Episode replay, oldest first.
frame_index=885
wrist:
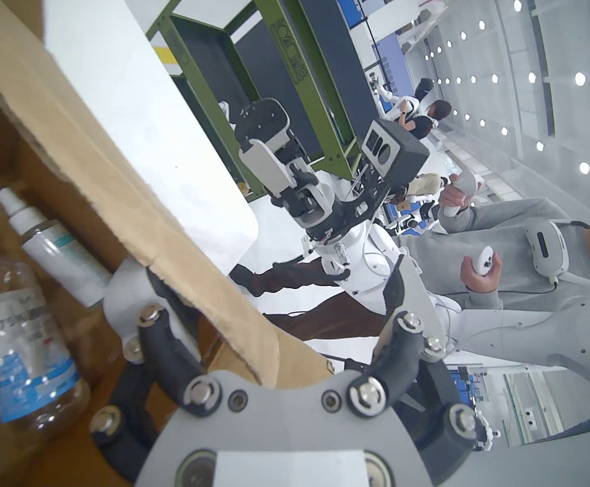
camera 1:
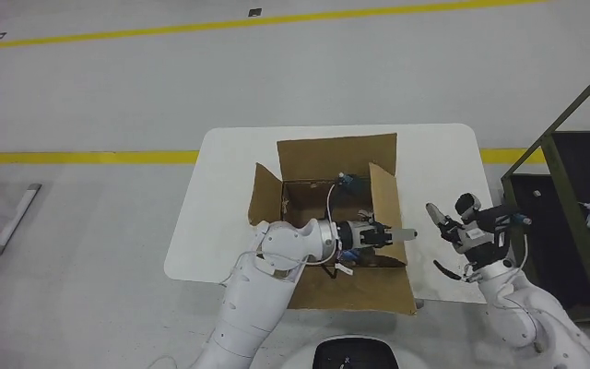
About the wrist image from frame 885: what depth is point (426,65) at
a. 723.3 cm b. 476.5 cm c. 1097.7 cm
b. 476.5 cm
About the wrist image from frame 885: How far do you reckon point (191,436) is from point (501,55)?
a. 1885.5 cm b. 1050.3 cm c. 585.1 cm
c. 585.1 cm
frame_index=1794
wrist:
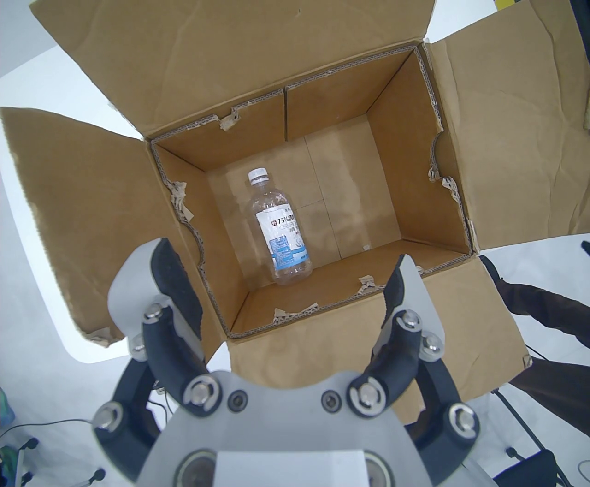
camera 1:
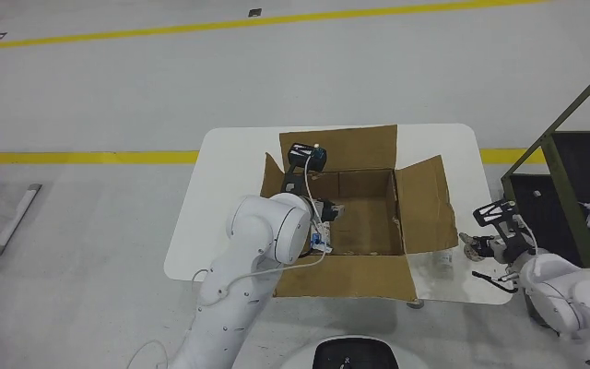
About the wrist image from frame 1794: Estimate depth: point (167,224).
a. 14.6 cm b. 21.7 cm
b. 21.7 cm
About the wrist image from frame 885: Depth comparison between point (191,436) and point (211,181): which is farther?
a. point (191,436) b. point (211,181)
b. point (211,181)
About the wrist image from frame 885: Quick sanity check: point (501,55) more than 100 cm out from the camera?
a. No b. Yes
b. Yes
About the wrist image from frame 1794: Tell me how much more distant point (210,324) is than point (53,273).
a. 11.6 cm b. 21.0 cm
a. 11.6 cm
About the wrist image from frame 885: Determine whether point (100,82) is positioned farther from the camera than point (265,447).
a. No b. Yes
b. Yes
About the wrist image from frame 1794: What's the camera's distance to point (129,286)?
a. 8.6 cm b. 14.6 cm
a. 8.6 cm
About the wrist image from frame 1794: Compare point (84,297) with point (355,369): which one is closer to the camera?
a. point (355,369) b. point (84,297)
b. point (84,297)
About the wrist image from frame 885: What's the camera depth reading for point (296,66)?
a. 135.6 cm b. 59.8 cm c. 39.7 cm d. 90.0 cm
b. 59.8 cm
